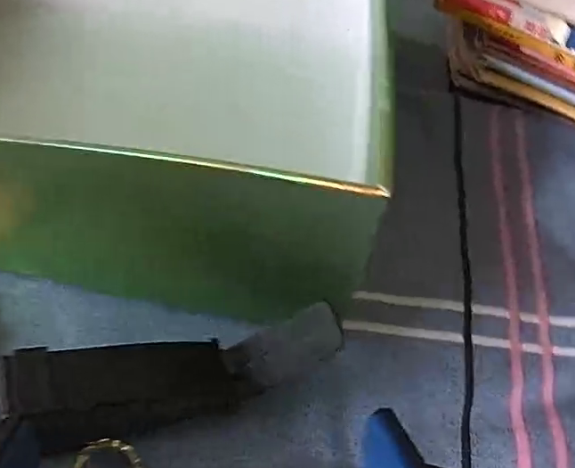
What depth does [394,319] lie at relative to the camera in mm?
196

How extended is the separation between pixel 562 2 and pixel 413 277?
0.148 m

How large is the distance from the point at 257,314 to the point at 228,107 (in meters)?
0.115

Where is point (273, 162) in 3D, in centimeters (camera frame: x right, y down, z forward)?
(-0.6, -3.1, 23.5)

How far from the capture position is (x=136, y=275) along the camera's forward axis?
0.175 meters

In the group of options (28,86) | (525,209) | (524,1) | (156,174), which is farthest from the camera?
(28,86)

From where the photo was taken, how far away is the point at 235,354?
0.161m

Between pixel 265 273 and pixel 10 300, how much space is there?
0.099 meters

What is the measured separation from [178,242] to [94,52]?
177mm

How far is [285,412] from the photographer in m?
0.170

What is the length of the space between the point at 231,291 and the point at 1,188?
7.9cm

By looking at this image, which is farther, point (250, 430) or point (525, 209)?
point (525, 209)

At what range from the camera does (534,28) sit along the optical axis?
0.880 ft

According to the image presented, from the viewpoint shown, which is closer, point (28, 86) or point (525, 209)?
point (525, 209)

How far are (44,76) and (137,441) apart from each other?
20.2cm

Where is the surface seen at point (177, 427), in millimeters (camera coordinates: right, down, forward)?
(-34, 61, 163)

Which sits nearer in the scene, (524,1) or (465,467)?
(465,467)

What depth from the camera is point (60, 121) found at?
0.242 m

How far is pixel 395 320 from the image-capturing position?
0.643 ft

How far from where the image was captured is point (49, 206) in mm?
152

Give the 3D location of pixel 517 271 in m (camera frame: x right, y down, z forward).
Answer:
(0.097, 0.014, 0.216)

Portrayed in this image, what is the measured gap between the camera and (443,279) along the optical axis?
0.209 metres

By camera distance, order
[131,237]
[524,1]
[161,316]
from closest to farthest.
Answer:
[131,237] → [161,316] → [524,1]
